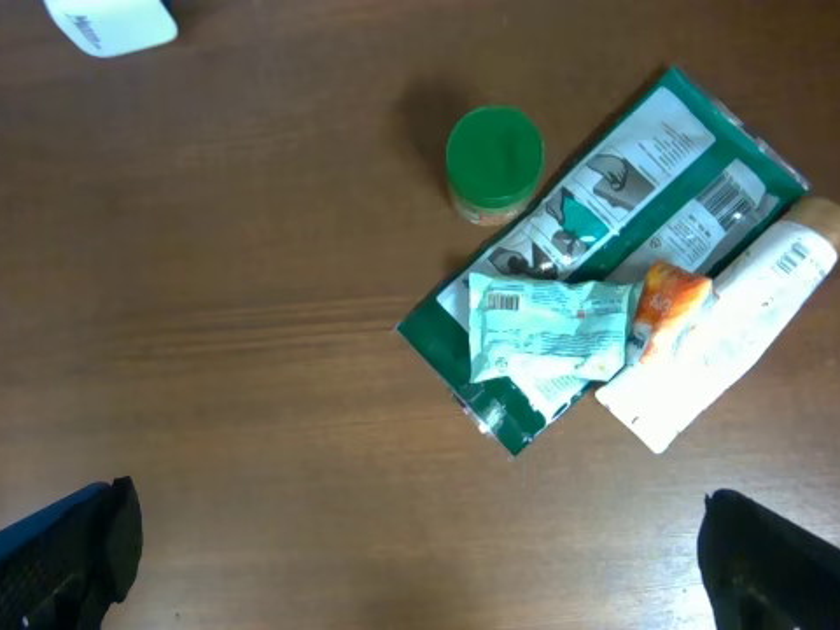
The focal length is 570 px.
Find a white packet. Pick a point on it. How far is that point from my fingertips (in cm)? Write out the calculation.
Where the fingertips would meet: pixel (403, 521), depth ≈ 9.5 cm
White packet: pixel (546, 326), depth ≈ 41.6 cm
Ahead = object depth - fingertip depth = 41.6 - 9.5 = 32.1 cm
Right of the fingertips ≈ 10.4 cm
Down from the fingertips ≈ -2.5 cm
Total distance = √(ahead² + right² + down²) = √(32.1² + 10.4² + (-2.5)²) = 33.8 cm
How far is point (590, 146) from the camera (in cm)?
46.0
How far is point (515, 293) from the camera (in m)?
0.419
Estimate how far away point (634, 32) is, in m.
0.463
